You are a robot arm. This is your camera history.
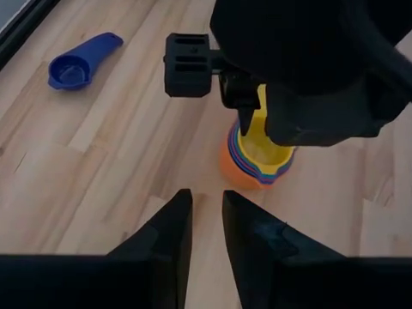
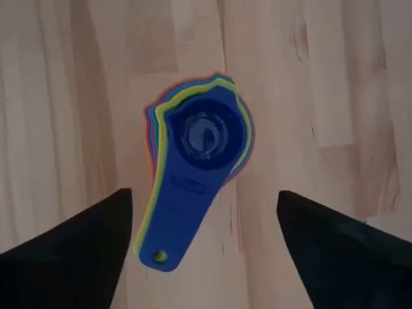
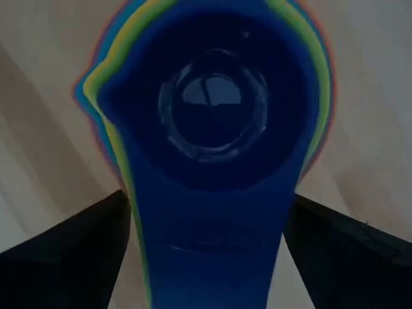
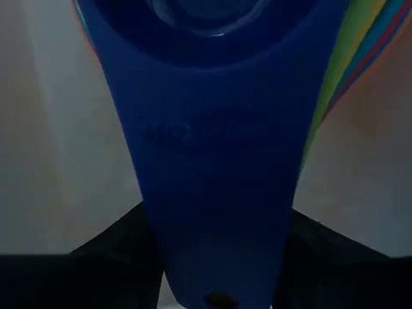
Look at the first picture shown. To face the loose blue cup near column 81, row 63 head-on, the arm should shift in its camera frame up.
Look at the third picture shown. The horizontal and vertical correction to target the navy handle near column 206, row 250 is 0.3 centimetres left and 0.7 centimetres down.
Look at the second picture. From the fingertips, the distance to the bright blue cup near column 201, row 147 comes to 9.1 centimetres.
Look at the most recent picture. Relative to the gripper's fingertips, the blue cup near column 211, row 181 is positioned 0.5 centimetres left, 2.9 centimetres up and 4.1 centimetres back.
